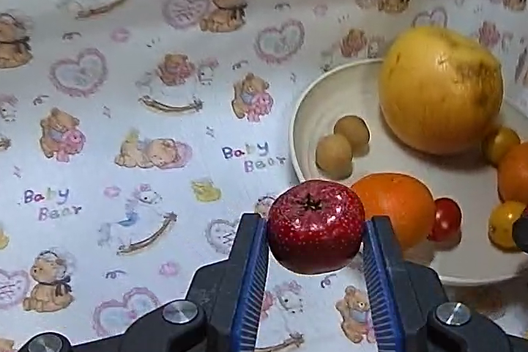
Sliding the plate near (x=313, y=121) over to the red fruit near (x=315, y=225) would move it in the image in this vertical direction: down.
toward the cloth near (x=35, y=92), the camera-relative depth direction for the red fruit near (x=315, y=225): farther
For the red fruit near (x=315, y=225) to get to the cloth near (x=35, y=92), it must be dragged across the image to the left.
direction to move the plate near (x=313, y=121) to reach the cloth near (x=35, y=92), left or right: left
